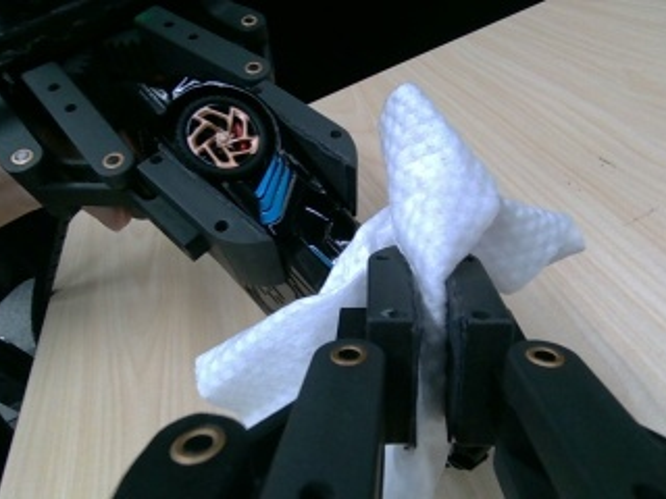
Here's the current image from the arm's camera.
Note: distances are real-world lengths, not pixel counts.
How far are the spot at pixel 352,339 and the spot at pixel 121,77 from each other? about 13.0 cm
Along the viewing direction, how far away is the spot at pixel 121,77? about 15.4 cm
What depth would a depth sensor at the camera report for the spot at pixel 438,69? about 37.5 cm
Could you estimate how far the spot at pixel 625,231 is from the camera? about 20.3 cm
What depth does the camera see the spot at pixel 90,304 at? about 29.7 cm
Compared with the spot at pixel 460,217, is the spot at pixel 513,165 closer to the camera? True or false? false
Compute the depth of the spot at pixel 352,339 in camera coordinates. about 7.2 cm
